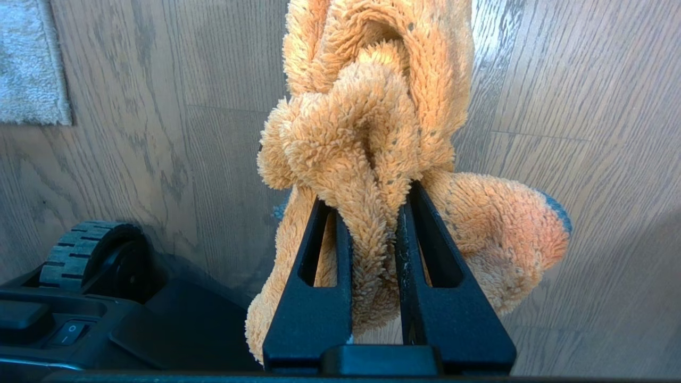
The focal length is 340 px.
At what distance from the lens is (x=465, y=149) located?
1.453ft

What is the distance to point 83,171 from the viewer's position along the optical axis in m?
0.472

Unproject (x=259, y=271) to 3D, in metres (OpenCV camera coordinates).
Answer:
(-0.130, 0.125, 0.534)

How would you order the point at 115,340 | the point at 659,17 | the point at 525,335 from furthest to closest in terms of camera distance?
1. the point at 525,335
2. the point at 659,17
3. the point at 115,340

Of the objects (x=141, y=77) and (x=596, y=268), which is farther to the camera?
(x=596, y=268)

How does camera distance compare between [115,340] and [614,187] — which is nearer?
[115,340]

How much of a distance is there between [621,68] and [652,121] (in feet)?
0.279

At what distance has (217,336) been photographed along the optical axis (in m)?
0.444

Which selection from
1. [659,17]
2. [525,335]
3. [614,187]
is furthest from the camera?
[525,335]

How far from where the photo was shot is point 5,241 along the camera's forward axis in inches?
20.73

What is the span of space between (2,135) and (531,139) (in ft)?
2.289

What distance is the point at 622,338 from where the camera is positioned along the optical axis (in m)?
0.566

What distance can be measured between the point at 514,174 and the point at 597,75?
0.146 metres

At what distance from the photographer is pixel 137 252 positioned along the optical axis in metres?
0.490

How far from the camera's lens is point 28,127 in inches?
17.55

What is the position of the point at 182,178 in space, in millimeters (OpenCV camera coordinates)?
(-222, -19, 471)

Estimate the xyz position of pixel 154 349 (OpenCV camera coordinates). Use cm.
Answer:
(-18.3, 15.3, 32.8)

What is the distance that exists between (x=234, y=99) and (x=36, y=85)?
9.56 inches

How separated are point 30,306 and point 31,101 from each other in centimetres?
26.2

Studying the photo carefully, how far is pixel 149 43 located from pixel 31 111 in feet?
0.615

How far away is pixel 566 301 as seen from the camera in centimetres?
53.7

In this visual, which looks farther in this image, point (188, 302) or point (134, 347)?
point (188, 302)

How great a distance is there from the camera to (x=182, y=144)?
450 millimetres
